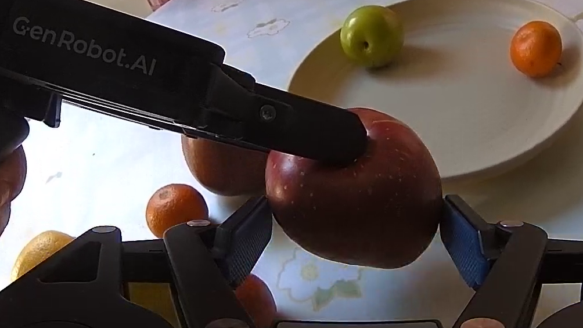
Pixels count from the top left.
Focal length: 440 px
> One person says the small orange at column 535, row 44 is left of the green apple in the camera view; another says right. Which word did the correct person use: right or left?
right
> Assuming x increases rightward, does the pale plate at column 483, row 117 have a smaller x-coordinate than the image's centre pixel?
no
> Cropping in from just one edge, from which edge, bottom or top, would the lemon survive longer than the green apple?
top
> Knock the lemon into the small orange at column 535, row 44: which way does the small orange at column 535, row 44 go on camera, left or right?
right
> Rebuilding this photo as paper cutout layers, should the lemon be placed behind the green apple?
no
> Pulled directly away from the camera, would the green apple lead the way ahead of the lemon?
yes
